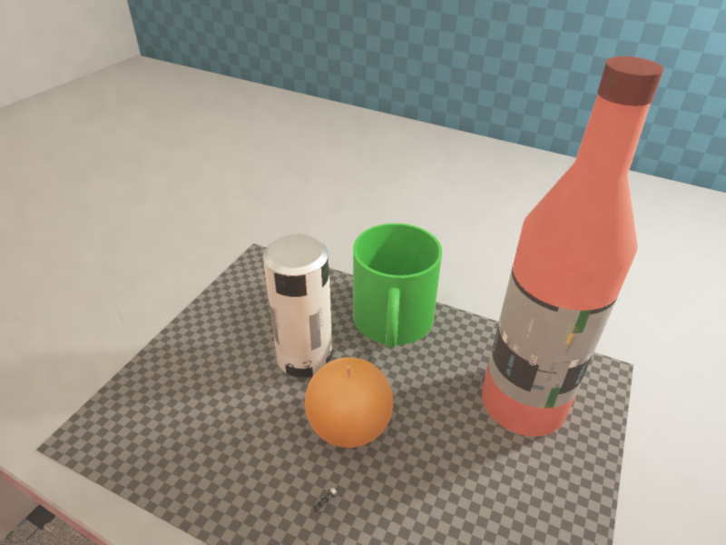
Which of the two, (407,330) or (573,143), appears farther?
(573,143)

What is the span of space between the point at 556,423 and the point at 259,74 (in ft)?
2.892

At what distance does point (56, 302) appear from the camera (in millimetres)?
587

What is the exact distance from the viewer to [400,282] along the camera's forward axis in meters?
0.488

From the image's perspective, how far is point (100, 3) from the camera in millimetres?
1075

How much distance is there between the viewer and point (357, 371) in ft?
1.413

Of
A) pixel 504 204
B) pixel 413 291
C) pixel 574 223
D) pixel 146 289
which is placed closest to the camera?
pixel 574 223

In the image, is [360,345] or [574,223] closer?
[574,223]

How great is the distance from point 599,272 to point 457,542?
219 millimetres

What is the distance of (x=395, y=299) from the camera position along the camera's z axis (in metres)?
0.480

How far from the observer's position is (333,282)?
2.016ft

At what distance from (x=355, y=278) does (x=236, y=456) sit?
19.1 cm

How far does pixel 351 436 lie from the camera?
41.8cm

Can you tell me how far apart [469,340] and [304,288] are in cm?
20.1

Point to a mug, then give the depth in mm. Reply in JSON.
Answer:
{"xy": [379, 288], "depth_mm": 498}

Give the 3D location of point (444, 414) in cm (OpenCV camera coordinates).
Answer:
(7.2, 12.6, 48.0)

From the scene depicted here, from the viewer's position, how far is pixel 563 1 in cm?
74.4

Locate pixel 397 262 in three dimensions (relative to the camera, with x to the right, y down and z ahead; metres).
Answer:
(0.037, -0.010, 0.580)

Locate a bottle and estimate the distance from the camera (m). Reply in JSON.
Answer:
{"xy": [571, 262], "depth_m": 0.346}
